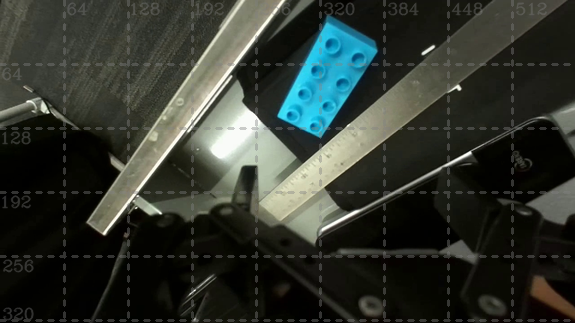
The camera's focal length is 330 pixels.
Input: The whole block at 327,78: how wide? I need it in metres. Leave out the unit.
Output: 0.034
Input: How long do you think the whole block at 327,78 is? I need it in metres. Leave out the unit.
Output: 0.069
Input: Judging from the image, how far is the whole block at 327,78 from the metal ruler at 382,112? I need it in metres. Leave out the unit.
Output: 0.047
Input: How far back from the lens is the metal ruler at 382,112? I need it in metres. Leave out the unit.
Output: 0.221
